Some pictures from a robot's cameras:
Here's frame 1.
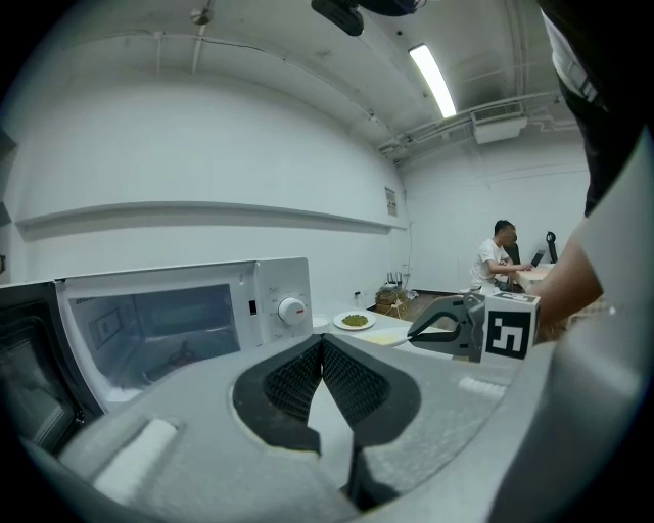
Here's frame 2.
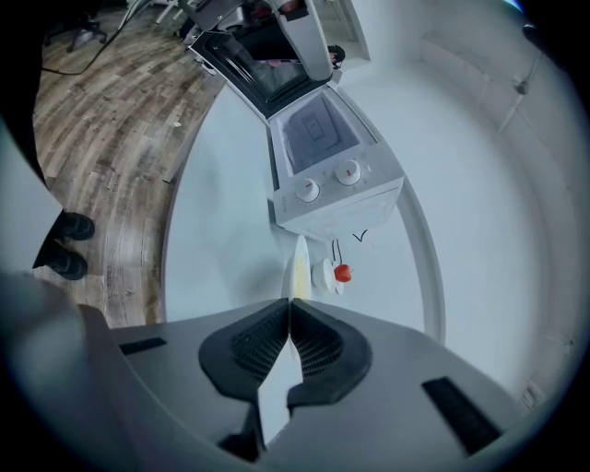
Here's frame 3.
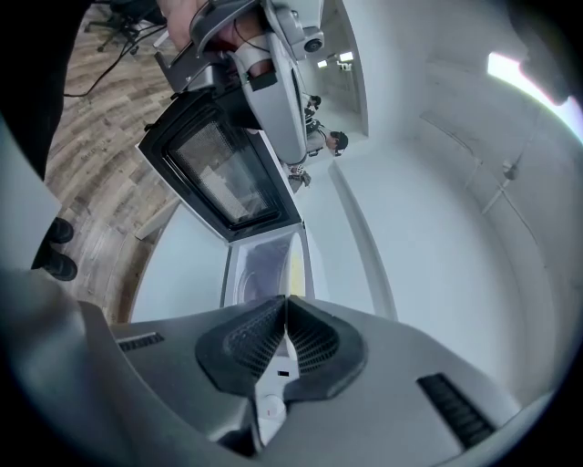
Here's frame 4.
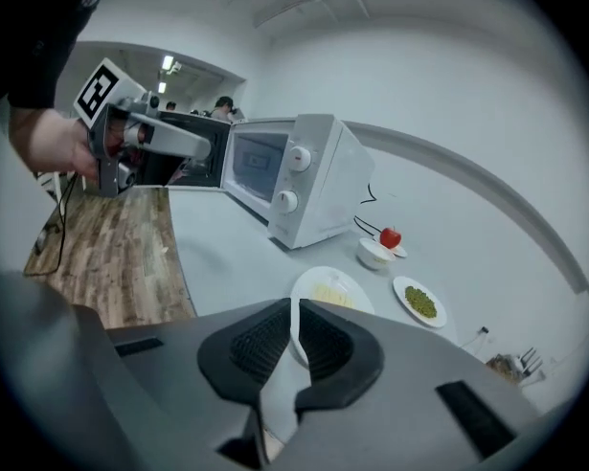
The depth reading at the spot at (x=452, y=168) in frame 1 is 2.3 metres.
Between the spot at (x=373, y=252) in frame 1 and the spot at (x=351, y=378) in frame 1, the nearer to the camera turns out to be the spot at (x=351, y=378) in frame 1.
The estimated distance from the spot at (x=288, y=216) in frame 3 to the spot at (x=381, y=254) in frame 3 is 1.3 metres.
